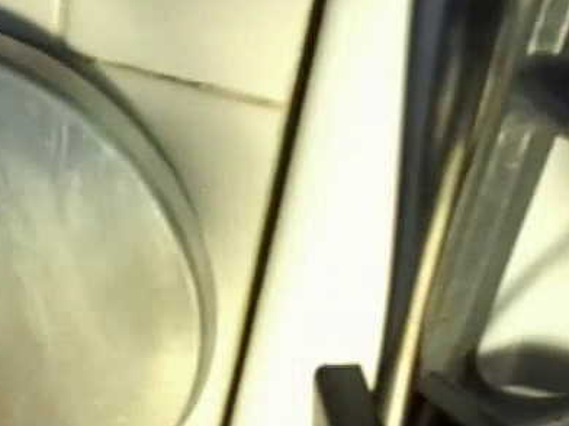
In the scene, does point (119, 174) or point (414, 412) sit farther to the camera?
point (119, 174)

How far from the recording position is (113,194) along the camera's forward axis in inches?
10.49

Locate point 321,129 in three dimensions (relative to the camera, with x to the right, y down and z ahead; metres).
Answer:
(0.009, -0.021, 0.280)

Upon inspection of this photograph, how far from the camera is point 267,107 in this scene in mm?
276

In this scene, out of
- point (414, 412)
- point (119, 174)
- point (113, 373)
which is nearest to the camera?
point (414, 412)

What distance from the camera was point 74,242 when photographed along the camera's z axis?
274 millimetres

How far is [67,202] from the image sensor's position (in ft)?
0.882

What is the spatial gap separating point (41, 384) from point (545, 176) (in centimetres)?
15.0

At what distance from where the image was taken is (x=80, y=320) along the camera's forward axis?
0.285 meters

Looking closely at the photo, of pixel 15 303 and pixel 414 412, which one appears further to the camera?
pixel 15 303

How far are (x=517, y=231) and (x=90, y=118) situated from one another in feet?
0.386

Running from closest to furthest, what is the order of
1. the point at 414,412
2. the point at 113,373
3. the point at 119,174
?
the point at 414,412, the point at 119,174, the point at 113,373

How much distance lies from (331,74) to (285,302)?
0.071 meters

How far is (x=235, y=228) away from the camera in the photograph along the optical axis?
0.958ft

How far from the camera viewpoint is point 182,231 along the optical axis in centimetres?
27.6

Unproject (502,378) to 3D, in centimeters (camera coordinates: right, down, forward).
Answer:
(6.4, 4.9, 31.5)

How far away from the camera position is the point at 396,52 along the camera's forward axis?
26.9cm

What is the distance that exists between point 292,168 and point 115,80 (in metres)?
0.052

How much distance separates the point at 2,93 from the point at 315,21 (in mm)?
79

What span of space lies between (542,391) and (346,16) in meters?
0.127

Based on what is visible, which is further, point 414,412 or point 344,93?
point 344,93

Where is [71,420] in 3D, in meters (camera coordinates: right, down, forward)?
(-0.062, 0.061, 0.303)

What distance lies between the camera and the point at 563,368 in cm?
31.2
